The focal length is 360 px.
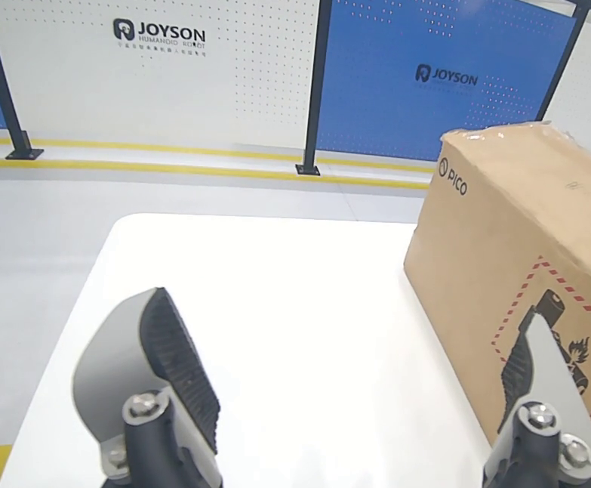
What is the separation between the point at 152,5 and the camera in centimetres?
181.2

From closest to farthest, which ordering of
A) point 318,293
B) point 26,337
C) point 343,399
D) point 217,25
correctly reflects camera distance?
point 343,399
point 318,293
point 26,337
point 217,25

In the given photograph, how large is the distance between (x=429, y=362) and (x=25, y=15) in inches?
86.94

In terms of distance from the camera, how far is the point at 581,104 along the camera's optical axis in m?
2.22

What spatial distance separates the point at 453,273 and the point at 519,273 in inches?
3.59

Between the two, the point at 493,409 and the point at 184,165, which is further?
the point at 184,165

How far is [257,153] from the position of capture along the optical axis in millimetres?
2250

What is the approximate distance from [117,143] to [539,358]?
7.670 feet

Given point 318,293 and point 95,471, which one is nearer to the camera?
point 95,471

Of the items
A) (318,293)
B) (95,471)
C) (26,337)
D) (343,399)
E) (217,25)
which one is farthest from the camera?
(217,25)

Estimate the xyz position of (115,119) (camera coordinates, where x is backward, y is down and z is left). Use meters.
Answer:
(-2.049, -0.627, 0.913)

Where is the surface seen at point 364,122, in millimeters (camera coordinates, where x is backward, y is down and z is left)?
(-2237, -721, -417)

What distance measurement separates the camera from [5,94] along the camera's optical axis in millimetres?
1877

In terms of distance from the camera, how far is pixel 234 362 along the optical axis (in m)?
0.31

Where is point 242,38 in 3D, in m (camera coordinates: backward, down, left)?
(-1.934, -0.991, 0.252)

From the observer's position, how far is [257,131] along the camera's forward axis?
2195mm

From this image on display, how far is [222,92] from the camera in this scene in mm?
2053

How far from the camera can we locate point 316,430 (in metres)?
0.26

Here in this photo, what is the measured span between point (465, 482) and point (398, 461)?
0.167ft

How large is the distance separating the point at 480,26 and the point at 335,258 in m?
2.16

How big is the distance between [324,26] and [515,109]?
1.29m

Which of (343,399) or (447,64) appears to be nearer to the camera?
(343,399)

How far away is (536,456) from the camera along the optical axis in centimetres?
6.0
